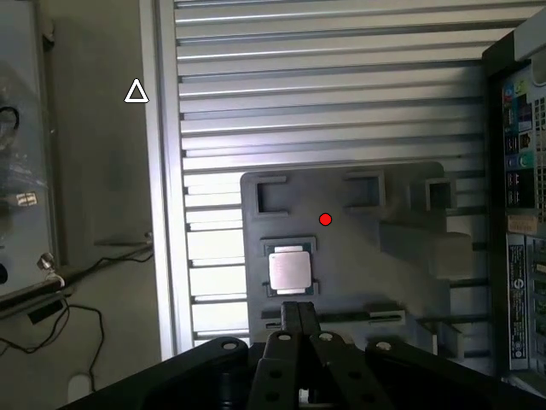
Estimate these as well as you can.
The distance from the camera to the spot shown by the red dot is 13.9 inches.
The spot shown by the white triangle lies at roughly 46.8 inches from the camera.
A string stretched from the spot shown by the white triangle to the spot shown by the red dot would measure 42.6 inches.
